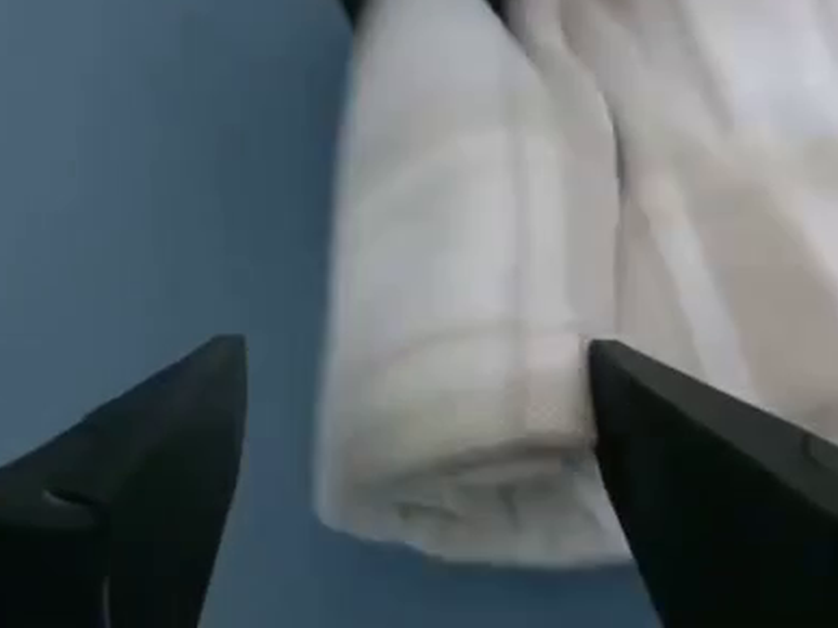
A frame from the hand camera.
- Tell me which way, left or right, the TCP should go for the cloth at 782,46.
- Right.
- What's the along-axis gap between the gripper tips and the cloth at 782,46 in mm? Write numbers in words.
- One hundred three millimetres.
